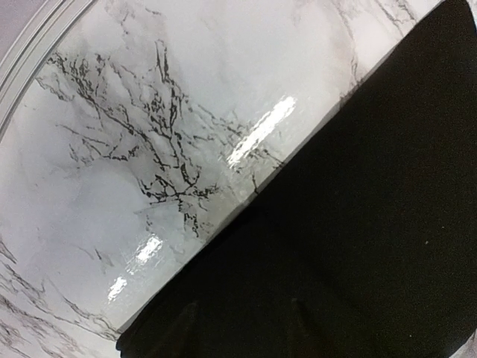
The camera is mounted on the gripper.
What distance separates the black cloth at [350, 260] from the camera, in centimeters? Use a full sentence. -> Along the camera's viewing axis, the black cloth is 16.1 centimetres out.
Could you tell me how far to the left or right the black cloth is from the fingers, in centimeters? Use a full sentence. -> The horizontal offset in the image from the tool tip to the black cloth is 7.5 centimetres to the right.
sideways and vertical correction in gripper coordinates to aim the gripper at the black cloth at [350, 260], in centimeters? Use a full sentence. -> Aligning the claw with the black cloth at [350, 260] in the gripper's own frame takes 7.5 centimetres to the right and 2.9 centimetres down.
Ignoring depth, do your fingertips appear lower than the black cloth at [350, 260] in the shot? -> Yes.
